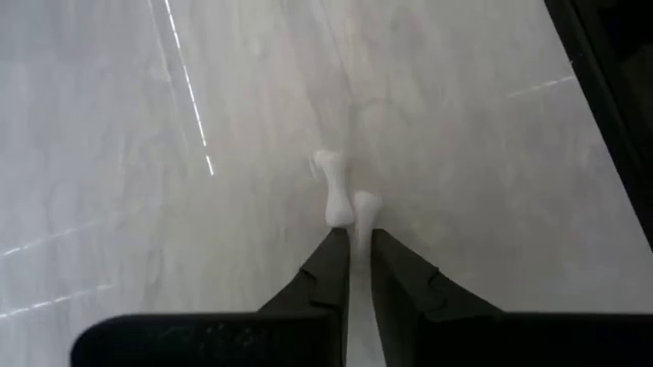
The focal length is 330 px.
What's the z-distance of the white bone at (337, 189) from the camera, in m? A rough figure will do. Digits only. 0.11
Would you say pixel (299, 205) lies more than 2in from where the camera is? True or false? true
